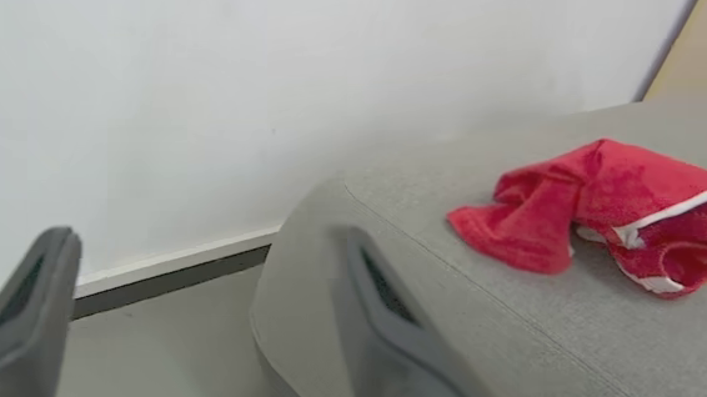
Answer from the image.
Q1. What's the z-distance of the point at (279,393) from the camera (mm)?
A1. Somewhere near 706 mm.

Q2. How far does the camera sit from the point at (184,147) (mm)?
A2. The camera is 751 mm from the point at (184,147).

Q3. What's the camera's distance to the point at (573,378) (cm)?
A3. I'd say 49.8 cm.

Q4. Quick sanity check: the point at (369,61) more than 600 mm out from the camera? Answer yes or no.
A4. yes

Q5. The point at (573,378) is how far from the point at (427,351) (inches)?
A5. Best guess: 17.9 in.

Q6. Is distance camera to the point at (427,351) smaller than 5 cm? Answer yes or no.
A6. no

